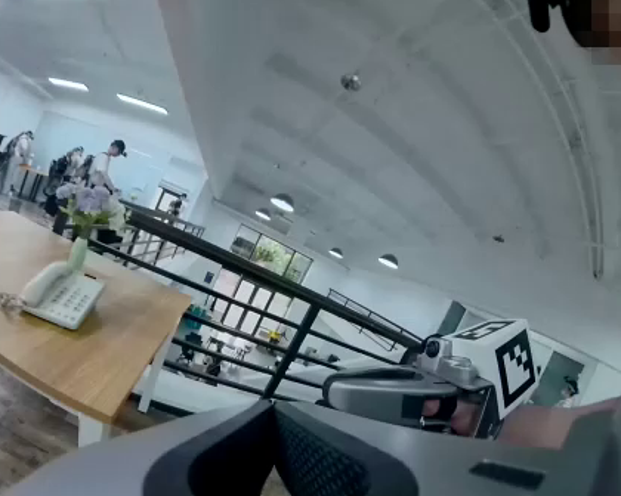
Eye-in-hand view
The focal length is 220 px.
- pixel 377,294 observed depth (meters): 6.556
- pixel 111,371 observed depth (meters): 0.285
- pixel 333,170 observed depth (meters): 4.699
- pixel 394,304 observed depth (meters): 6.124
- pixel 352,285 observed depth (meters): 7.148
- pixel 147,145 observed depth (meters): 4.243
